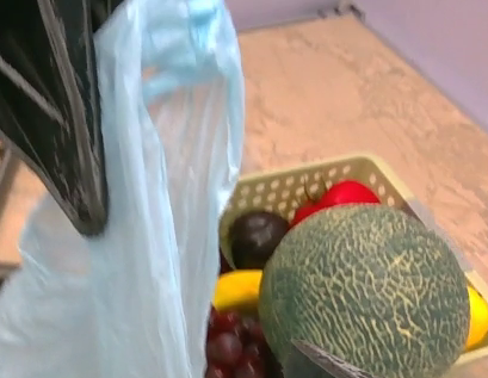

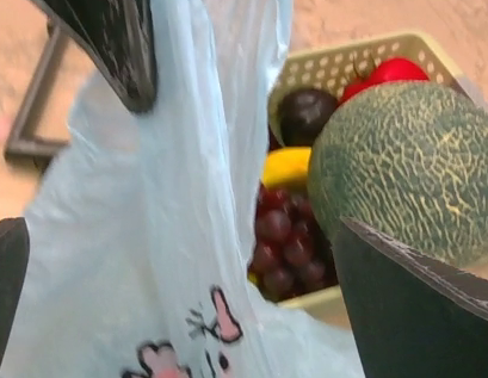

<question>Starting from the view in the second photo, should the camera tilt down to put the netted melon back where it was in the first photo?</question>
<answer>no</answer>
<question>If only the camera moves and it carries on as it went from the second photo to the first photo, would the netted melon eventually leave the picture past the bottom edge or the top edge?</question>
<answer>the bottom edge</answer>
